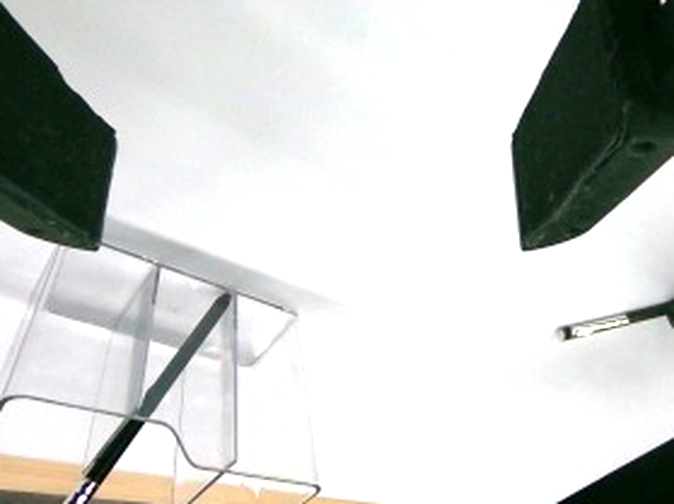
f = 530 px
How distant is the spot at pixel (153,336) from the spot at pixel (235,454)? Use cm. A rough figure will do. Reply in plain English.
I get 6 centimeters.
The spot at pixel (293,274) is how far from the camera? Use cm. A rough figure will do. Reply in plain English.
That's 28 centimeters.
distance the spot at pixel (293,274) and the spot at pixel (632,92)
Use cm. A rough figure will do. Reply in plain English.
Around 23 centimeters.
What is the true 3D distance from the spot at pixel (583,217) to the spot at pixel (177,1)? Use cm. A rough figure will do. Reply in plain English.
Roughly 16 centimeters in a straight line.
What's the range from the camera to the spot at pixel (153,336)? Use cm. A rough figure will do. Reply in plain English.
Close to 23 centimeters.
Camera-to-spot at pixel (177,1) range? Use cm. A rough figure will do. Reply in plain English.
I'd say 18 centimeters.
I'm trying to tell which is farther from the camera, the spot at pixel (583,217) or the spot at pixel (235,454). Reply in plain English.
That's the spot at pixel (235,454).
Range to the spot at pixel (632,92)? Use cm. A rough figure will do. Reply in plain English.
6 centimeters from the camera.
